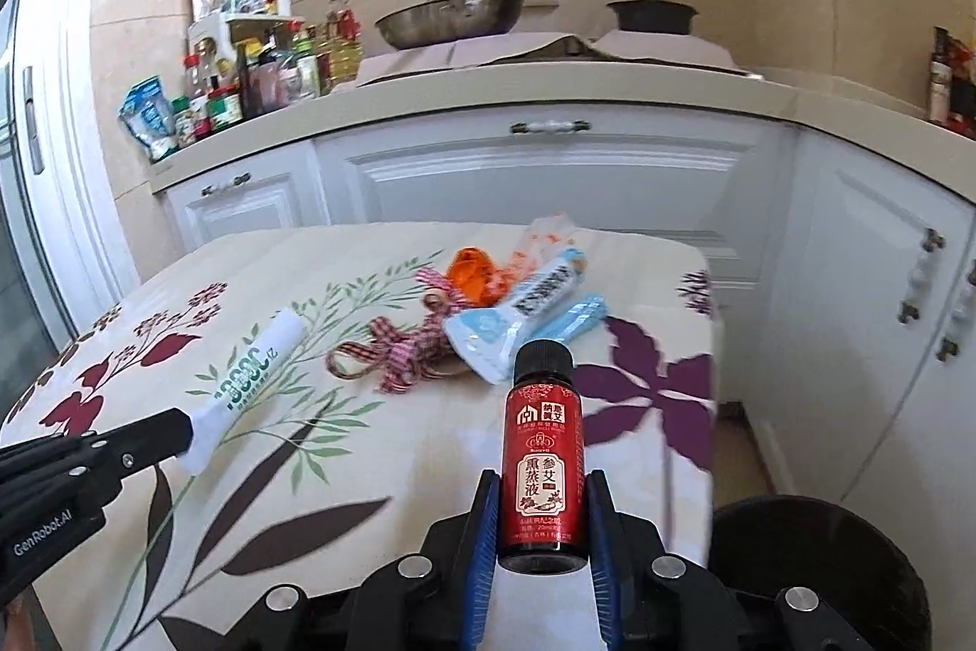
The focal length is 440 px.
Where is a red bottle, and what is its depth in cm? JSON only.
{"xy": [540, 496], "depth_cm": 10.5}
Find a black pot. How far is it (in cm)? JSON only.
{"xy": [651, 14], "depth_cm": 63.7}
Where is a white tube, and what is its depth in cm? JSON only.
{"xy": [272, 348], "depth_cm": 17.5}
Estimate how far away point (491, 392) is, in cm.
23.8
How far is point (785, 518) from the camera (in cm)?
36.5
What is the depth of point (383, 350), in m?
0.233
